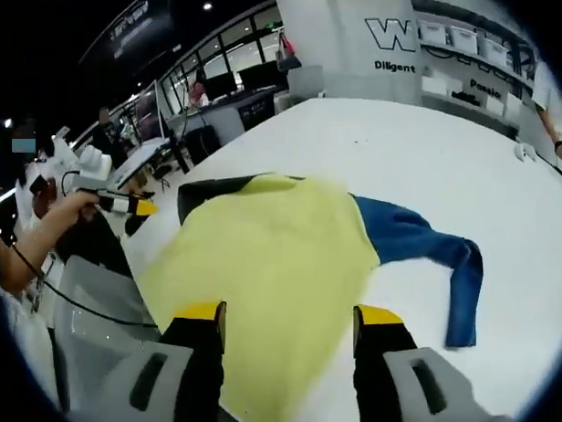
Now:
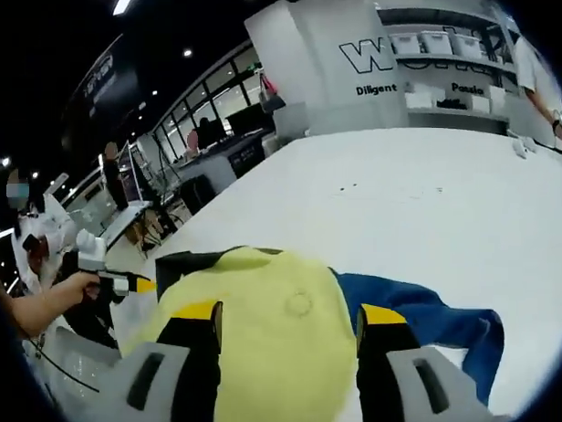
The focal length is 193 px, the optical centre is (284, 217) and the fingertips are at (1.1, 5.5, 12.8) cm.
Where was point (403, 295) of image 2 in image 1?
[403, 215]
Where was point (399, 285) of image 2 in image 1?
[400, 209]
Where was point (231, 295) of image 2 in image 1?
[257, 212]
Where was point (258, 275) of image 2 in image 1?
[283, 196]
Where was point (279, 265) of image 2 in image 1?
[303, 188]
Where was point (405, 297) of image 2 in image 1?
[404, 217]
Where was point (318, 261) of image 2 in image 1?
[340, 187]
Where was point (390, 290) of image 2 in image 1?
[393, 211]
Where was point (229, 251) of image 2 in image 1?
[256, 176]
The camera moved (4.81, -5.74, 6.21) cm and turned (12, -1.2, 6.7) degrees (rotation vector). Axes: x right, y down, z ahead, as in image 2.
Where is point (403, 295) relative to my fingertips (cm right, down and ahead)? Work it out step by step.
Match in image 1: (403, 215)
Lens distortion: too large to triangulate
Estimated depth: about 17.5 cm
Right of the camera: about 13.4 cm
Down from the camera: about 8.8 cm
Offset = (right, down, depth) - fingertips = (13.4, 8.8, 17.5) - (1.1, 5.5, 12.8) = (12.3, 3.3, 4.7) cm
Between the fingers? no
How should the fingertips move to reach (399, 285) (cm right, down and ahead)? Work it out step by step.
Match in image 1: (400, 209)
Lens distortion: too large to triangulate
Estimated depth: about 18.7 cm
Right of the camera: about 13.3 cm
Down from the camera: about 7.9 cm
Offset = (right, down, depth) - fingertips = (13.3, 7.9, 18.7) - (1.1, 5.5, 12.8) = (12.2, 2.4, 5.9) cm
Between the fingers? no
